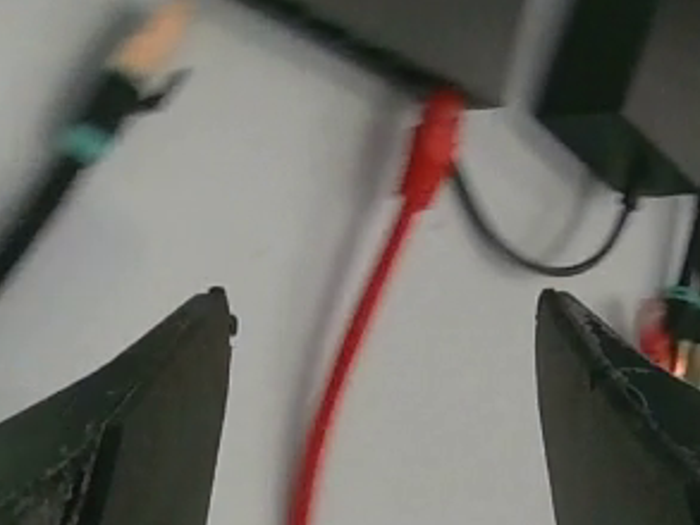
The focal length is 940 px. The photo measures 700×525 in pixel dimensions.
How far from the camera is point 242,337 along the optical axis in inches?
9.71

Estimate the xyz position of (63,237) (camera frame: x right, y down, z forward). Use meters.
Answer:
(-0.065, -0.006, 0.215)

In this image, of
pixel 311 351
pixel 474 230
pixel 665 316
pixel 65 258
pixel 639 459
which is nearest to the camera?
pixel 639 459

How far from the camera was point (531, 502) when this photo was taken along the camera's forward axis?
32.4cm

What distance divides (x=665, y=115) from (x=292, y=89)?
0.13 m

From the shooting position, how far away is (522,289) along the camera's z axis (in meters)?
0.32

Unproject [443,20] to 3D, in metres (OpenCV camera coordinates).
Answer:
(0.026, -0.067, 0.253)

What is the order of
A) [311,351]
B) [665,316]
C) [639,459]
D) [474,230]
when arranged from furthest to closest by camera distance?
1. [665,316]
2. [474,230]
3. [311,351]
4. [639,459]

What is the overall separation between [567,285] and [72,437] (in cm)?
26.5

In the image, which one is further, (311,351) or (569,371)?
(311,351)

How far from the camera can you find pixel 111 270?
0.22 m

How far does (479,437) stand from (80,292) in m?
0.15

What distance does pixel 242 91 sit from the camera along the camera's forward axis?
0.800 feet

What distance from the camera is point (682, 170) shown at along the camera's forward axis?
0.32 metres

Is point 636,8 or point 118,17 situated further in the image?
point 636,8

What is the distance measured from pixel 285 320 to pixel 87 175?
6.8cm

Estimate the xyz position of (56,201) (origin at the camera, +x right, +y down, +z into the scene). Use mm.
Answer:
(-64, -14, 207)

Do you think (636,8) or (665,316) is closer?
(636,8)

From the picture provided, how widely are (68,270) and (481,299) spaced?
0.14 m

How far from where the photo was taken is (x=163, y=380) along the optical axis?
4.31 inches

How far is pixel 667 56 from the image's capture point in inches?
12.13

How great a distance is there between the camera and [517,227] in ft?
1.04

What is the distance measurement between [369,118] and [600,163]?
10.4 centimetres
